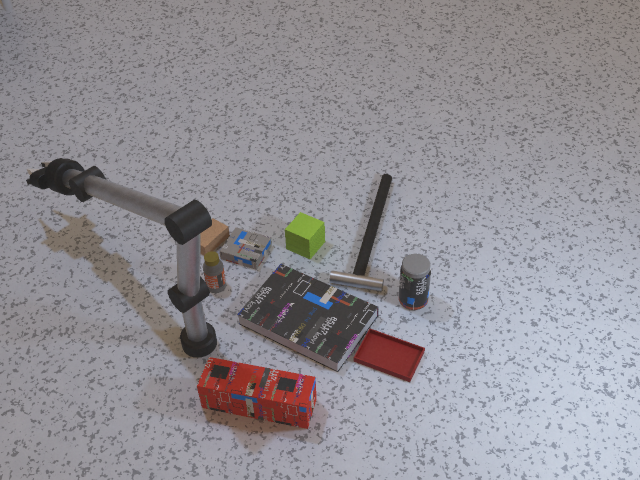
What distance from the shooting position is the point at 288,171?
2036 millimetres

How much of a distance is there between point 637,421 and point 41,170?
128.1 cm

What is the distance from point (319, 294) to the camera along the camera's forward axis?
172.8cm

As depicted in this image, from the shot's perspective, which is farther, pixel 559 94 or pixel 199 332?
pixel 559 94

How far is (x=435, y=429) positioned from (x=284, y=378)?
28.8 cm

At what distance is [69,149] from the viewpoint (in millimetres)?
2117

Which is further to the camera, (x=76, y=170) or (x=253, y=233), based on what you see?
(x=253, y=233)

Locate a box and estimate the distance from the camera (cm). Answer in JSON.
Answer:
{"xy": [246, 248], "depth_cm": 182.8}

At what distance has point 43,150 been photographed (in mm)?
2117

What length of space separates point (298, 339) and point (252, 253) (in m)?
0.256

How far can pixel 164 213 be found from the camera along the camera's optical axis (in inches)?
55.70

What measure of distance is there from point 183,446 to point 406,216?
2.382 ft

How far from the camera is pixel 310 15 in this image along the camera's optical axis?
8.253 ft

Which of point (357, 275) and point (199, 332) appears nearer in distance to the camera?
point (199, 332)

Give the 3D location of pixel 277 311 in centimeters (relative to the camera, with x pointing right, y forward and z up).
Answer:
(-8.5, 170.0, -14.3)

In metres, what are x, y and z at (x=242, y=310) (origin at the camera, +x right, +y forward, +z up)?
(-0.155, 1.704, -0.141)

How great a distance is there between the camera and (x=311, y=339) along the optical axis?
5.411 ft

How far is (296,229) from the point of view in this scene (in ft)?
5.948
